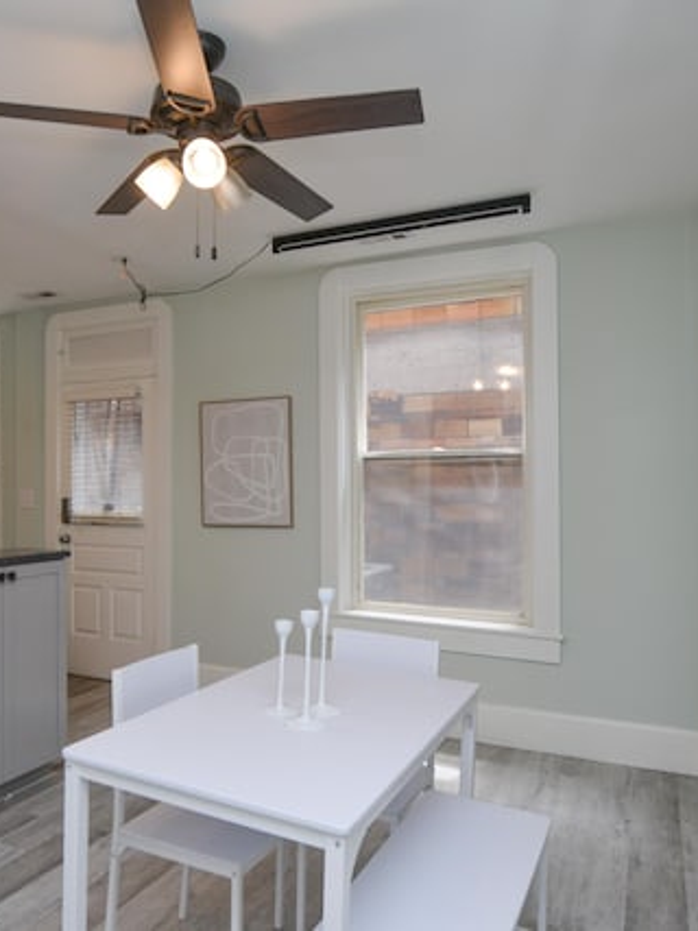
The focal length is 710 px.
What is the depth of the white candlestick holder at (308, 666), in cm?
183.8
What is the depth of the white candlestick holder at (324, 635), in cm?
194.4
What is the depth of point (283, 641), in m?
1.935
